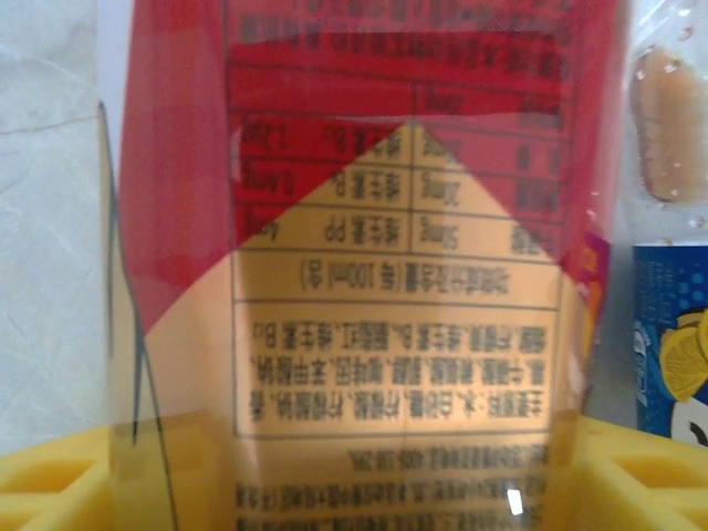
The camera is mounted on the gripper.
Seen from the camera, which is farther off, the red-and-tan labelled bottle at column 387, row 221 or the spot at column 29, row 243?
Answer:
spot at column 29, row 243
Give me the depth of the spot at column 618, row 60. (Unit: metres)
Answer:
0.109
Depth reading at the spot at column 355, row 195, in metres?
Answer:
0.054
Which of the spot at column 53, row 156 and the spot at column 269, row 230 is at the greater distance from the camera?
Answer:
spot at column 53, row 156
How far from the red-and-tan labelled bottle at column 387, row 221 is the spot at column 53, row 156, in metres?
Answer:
0.079
